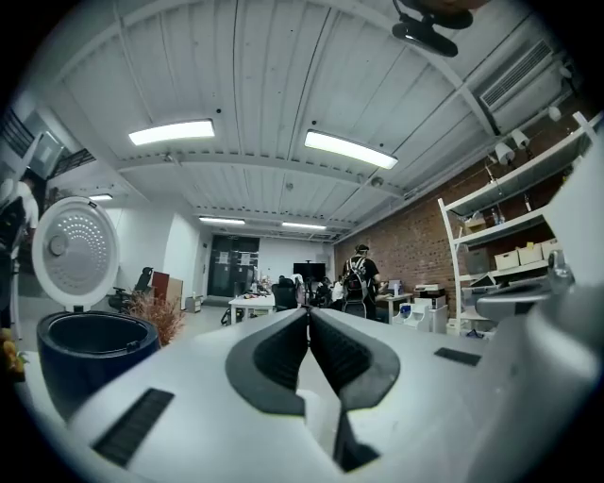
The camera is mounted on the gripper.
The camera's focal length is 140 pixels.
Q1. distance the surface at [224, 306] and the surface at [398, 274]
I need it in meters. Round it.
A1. 5.1

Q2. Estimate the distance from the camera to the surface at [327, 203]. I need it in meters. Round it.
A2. 3.4

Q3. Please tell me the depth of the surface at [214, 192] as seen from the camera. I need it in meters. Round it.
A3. 2.8

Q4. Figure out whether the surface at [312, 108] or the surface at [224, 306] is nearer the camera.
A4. surface at [312, 108]

